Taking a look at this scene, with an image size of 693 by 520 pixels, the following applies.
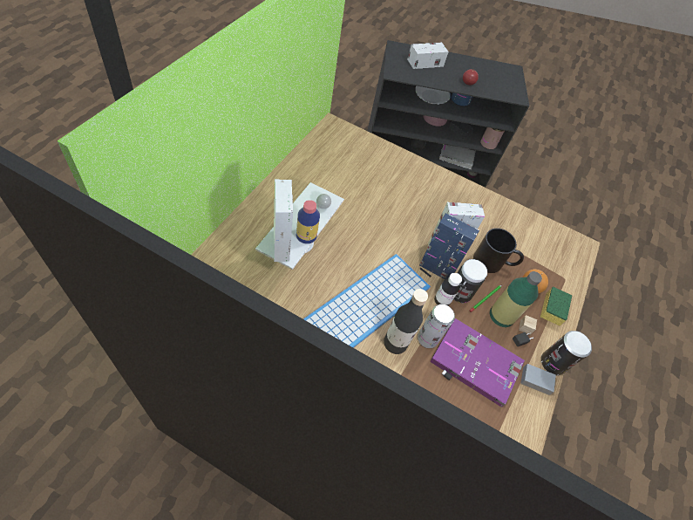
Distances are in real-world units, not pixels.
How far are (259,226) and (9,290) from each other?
48.68 inches

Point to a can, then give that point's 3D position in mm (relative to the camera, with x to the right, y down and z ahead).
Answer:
[436, 325], at (201, 148, 1073)

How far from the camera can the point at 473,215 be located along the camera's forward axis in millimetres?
1196

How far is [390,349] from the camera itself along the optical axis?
114.0 centimetres

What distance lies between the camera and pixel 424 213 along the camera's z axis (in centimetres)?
141.9

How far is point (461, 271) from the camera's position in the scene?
1.187 meters

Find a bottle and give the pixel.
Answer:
[515,299]

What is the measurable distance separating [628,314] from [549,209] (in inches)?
25.69

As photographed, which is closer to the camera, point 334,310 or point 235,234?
point 334,310

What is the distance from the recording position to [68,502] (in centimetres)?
150.1

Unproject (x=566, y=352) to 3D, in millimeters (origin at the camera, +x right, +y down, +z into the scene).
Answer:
(502, 210, 1093)

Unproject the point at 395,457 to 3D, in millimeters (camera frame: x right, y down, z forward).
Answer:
(64, 261, 631)

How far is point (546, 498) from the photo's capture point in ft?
1.606

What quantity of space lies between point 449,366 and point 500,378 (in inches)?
4.89

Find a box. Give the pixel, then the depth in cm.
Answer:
(448, 246), 119.5 cm

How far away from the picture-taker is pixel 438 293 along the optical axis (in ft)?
3.990

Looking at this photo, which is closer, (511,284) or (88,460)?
(511,284)

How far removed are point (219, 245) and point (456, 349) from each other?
658 millimetres

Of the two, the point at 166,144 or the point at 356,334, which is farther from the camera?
the point at 356,334

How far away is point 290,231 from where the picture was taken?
105.1 centimetres
